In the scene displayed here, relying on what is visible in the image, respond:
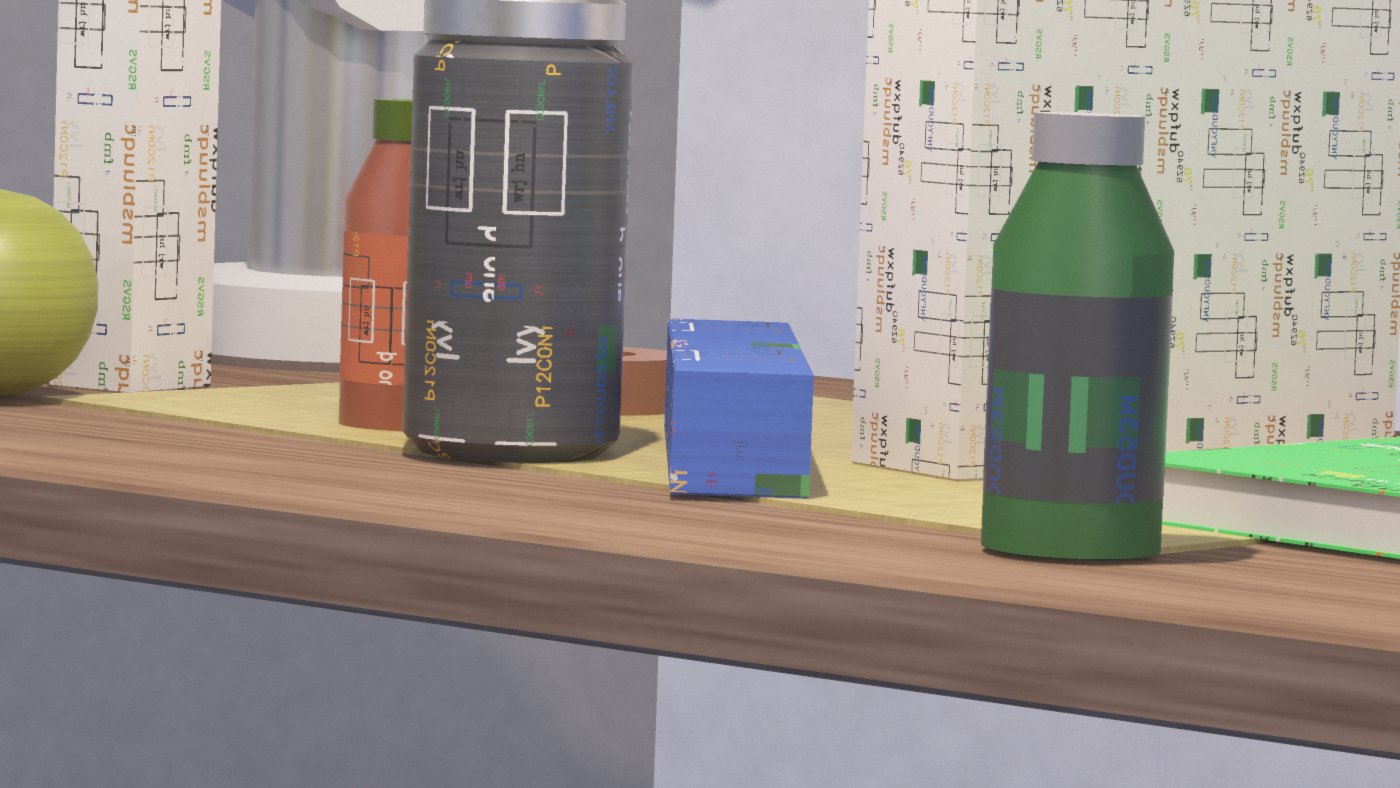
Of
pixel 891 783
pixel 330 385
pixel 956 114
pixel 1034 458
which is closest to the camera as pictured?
pixel 1034 458

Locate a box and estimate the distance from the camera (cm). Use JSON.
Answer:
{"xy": [737, 409], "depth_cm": 134.2}

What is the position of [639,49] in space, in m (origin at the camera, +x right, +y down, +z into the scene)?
(-0.055, -0.315, 4.192)

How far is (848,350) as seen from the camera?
82.25 inches

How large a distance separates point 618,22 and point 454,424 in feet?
0.442

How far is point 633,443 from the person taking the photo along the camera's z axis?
1492 millimetres

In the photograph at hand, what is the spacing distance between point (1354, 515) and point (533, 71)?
0.300 metres

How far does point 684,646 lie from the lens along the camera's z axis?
1218mm

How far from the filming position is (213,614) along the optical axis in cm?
424.7

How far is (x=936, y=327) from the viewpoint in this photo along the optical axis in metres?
1.415

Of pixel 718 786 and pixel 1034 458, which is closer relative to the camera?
pixel 1034 458

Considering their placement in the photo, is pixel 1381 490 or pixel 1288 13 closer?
pixel 1381 490

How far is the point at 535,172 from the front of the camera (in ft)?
4.608

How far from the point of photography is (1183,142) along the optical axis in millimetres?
1450

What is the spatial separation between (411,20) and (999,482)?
0.572 m

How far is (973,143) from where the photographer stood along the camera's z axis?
4.594 feet

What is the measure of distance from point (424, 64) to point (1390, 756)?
44.8 cm

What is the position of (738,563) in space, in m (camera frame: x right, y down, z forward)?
(0.010, 0.045, 1.207)
